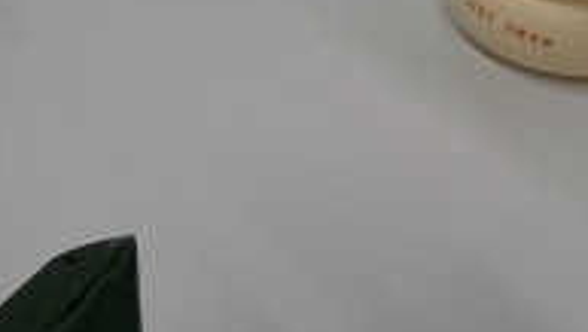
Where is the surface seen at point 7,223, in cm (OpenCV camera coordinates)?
(-9.2, 1.9, 21.6)

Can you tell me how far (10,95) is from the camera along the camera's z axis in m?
0.261

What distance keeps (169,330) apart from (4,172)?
92 millimetres

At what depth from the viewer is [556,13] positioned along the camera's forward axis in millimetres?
228

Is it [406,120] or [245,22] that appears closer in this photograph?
[406,120]

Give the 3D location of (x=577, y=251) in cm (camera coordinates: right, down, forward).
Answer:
(8.5, 2.6, 19.4)

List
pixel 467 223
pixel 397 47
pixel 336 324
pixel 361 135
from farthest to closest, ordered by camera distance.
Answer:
pixel 397 47
pixel 361 135
pixel 467 223
pixel 336 324

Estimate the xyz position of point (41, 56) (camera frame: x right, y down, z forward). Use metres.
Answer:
(-0.103, -0.044, 0.278)

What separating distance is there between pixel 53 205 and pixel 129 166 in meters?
0.028

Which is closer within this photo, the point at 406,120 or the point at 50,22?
the point at 406,120

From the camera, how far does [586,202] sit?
0.207 metres

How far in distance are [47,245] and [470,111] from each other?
151 mm

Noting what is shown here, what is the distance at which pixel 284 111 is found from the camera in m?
0.246

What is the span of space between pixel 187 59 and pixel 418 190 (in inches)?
4.41

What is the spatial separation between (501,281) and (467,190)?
36 mm

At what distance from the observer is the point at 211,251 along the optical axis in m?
0.203

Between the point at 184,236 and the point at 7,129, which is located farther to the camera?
the point at 7,129

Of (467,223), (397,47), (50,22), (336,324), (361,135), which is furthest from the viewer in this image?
(50,22)

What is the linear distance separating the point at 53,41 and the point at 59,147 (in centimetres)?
6.6

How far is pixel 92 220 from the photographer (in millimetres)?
214

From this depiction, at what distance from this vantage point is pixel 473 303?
0.603ft

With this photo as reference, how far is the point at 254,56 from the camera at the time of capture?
269 millimetres

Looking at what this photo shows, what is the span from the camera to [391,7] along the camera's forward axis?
0.943 ft
